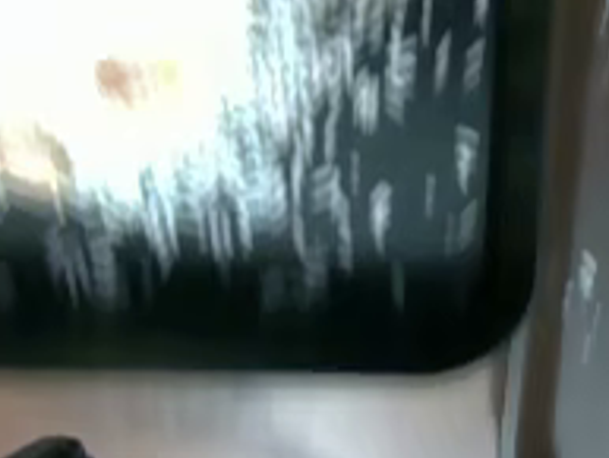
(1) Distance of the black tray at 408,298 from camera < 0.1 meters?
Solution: no
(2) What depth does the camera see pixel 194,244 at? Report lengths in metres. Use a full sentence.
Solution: The distance between the lens and pixel 194,244 is 0.27 meters.
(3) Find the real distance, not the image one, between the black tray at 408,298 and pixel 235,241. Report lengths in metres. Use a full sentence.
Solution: The distance from the black tray at 408,298 to pixel 235,241 is 0.04 meters.
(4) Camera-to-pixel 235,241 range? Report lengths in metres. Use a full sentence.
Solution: The range from the camera to pixel 235,241 is 0.27 meters.
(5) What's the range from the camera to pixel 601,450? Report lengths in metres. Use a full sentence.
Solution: Along the camera's viewing axis, pixel 601,450 is 0.26 meters out.
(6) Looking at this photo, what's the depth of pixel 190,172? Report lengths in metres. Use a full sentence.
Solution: The distance between the lens and pixel 190,172 is 0.26 meters.
